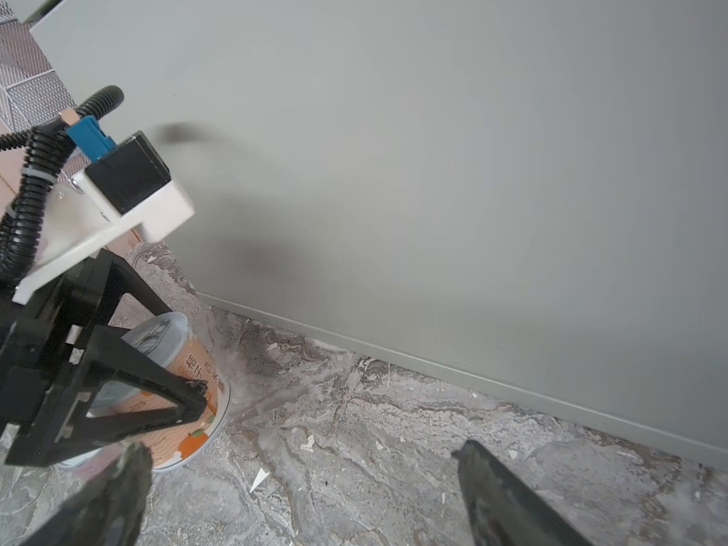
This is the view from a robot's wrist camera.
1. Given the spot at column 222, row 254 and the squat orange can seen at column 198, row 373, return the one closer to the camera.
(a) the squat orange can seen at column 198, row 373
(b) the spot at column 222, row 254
(a) the squat orange can seen at column 198, row 373
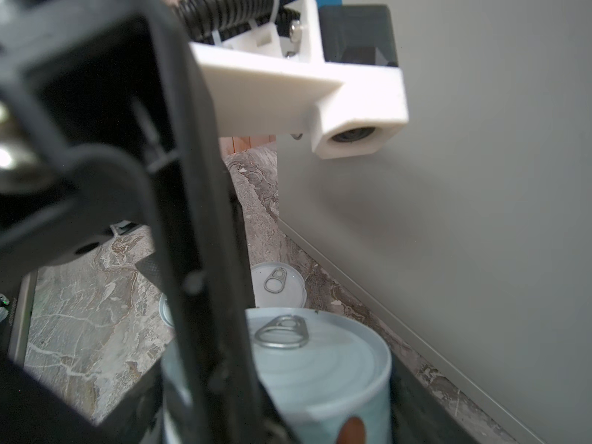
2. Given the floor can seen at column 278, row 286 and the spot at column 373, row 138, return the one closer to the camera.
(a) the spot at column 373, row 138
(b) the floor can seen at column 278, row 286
(a) the spot at column 373, row 138
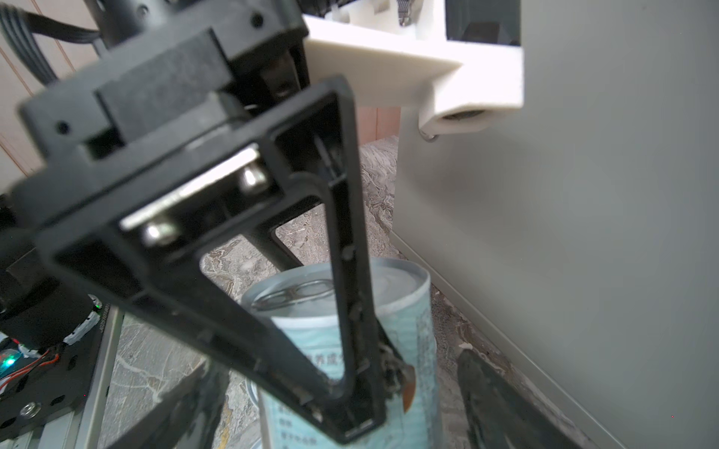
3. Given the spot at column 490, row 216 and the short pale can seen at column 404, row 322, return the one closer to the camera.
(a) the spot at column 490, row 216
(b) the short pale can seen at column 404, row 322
(b) the short pale can seen at column 404, row 322
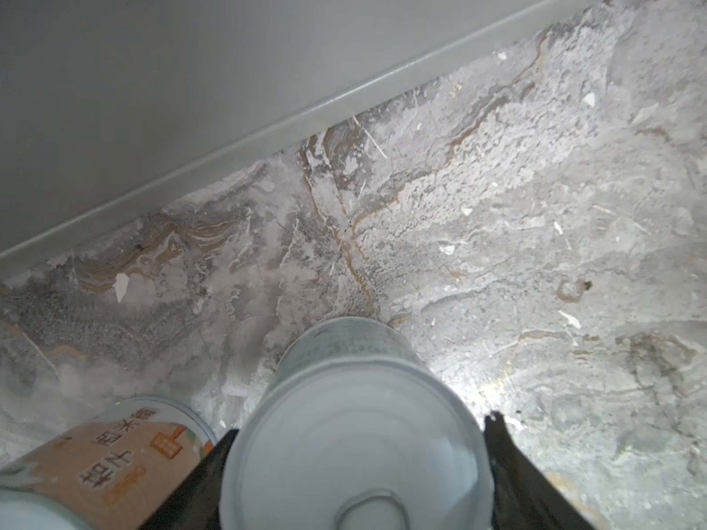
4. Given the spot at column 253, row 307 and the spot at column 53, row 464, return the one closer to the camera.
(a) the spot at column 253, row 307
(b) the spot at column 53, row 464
(b) the spot at column 53, row 464
